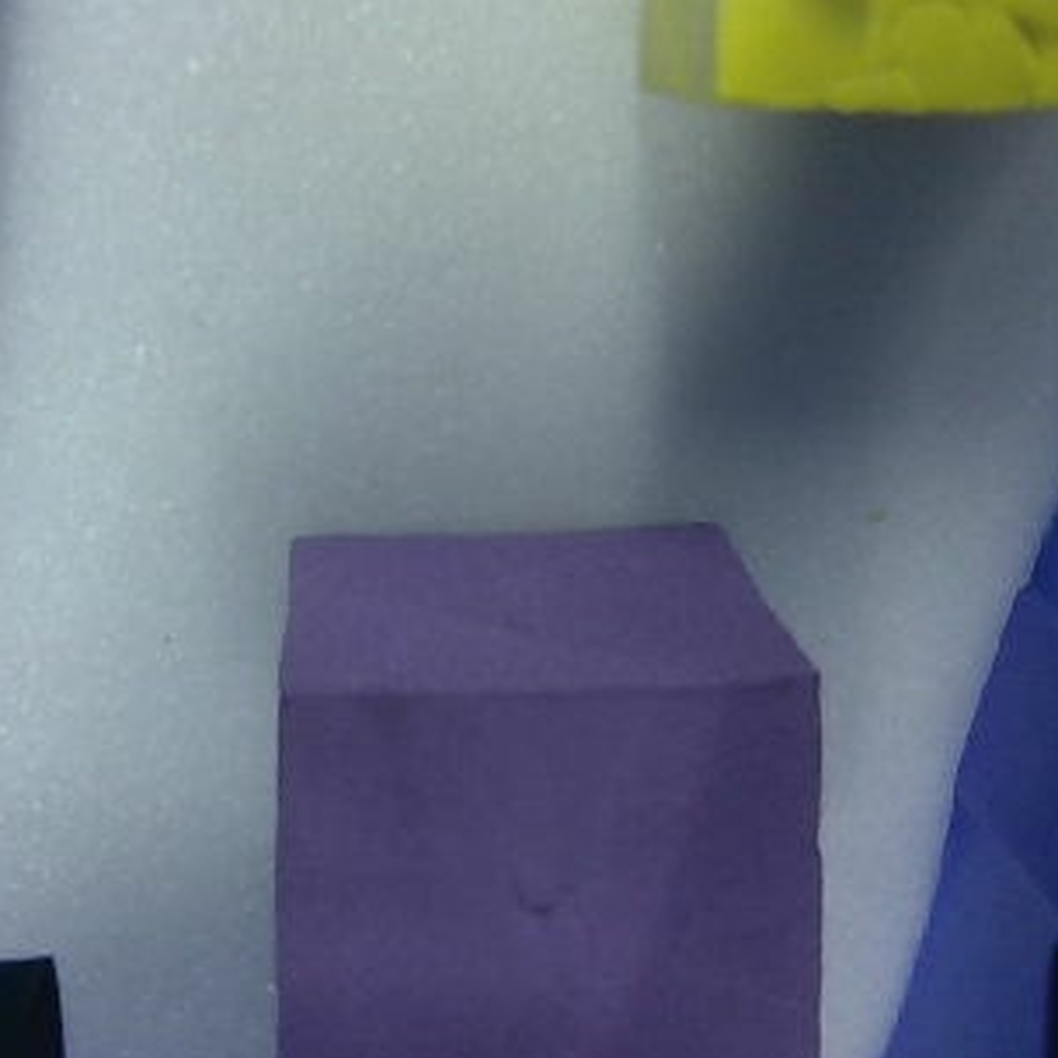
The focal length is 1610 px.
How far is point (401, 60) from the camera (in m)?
0.214
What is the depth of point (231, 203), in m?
0.218
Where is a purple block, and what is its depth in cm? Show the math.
Location: (548, 882)
Opposite edges: (276, 861), (819, 861)
Size in pixels = 819 - 276 = 543 px
Actual size: about 5.7 cm
Distance = focal length * actual size / size in pixels = 1610 * 5.7 / 543 = 16.9 cm
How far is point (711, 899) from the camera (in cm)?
16.9
